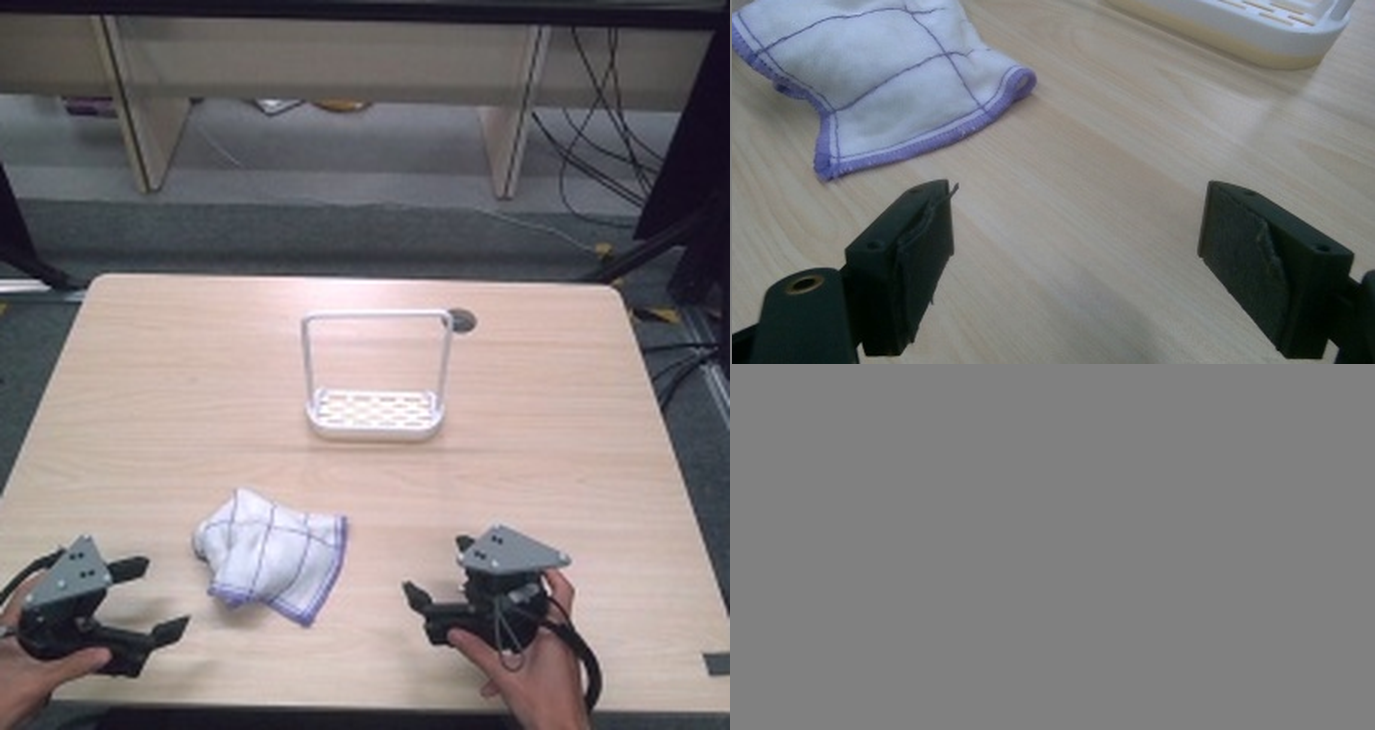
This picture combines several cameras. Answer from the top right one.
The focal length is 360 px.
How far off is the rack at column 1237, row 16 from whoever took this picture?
around 21.5 cm

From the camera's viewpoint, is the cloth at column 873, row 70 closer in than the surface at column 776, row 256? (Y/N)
N

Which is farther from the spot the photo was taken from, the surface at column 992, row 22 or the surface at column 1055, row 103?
the surface at column 992, row 22

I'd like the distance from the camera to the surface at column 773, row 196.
around 16.7 cm

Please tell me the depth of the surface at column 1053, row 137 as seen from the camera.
around 18.8 cm

